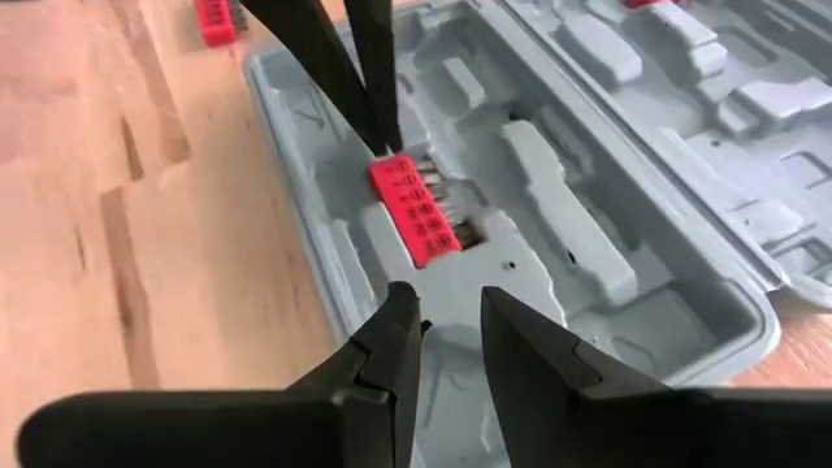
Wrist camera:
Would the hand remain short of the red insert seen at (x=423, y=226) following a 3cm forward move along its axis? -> yes
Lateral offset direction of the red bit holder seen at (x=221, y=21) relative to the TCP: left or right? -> left
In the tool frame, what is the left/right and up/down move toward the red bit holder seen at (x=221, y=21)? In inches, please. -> left 4.9in, up 3.4in
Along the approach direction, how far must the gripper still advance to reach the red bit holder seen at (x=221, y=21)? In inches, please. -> 7.0in
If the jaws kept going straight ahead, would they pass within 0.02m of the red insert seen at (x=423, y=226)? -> yes
